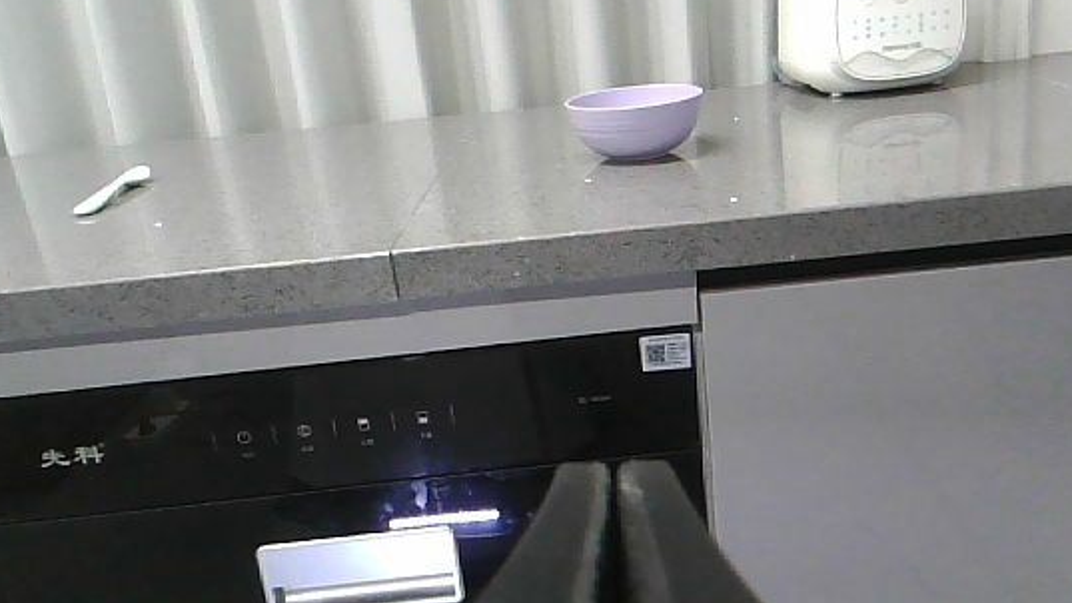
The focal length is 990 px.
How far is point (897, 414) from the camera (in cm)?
81.9
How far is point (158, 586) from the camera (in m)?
0.85
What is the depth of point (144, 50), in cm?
134.5
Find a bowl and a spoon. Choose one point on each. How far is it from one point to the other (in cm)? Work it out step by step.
Bowl: pixel (641, 120), depth ≈ 91.2 cm
Spoon: pixel (134, 174), depth ≈ 107.0 cm
Difference in the image plane ≈ 53.9 cm
Depth difference = 107.0 - 91.2 = 15.8 cm
Straight-line distance = √(difference in the image plane² + depth difference²) = √(53.9² + 15.8²) = 56.2 cm
